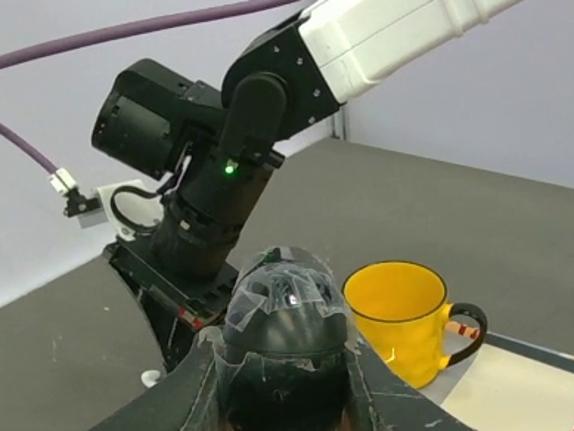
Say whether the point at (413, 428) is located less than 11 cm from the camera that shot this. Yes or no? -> yes
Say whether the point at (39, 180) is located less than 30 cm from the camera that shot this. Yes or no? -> no
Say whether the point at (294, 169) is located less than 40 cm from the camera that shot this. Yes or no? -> no
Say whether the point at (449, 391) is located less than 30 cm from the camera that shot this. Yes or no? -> no
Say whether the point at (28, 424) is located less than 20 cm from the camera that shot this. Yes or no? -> no
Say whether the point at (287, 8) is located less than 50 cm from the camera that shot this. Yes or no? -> no
